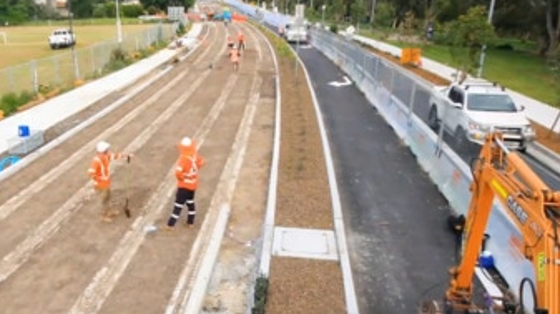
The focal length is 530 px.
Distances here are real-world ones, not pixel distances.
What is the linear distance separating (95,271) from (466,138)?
1250 centimetres

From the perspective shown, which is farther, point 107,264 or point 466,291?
point 107,264

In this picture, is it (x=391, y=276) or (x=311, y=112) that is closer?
(x=391, y=276)

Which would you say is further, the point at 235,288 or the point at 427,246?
the point at 427,246

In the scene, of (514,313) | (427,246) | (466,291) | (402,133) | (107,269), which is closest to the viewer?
(514,313)

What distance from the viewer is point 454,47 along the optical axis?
98.7 feet

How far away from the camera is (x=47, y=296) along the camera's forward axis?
8144mm

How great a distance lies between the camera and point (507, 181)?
6924mm

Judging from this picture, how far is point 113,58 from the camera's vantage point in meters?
35.0

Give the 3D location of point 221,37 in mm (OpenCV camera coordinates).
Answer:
(-6353, -12629, 56653)

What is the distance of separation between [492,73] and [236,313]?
1248 inches

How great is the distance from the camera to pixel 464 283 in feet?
25.1

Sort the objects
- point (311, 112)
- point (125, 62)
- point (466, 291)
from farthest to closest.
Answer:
point (125, 62) → point (311, 112) → point (466, 291)

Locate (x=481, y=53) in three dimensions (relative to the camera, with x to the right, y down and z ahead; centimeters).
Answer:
(942, -491, 2816)

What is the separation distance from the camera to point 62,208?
1159 centimetres

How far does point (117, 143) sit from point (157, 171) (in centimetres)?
331

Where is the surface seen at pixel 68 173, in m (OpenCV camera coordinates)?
(-5.81, 0.45, 13.86)

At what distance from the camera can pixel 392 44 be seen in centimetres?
5231

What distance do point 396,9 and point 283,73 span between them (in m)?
38.6

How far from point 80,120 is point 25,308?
13.1 m

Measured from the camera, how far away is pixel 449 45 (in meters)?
31.3

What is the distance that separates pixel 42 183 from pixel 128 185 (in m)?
2.29

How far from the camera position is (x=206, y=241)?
1048cm
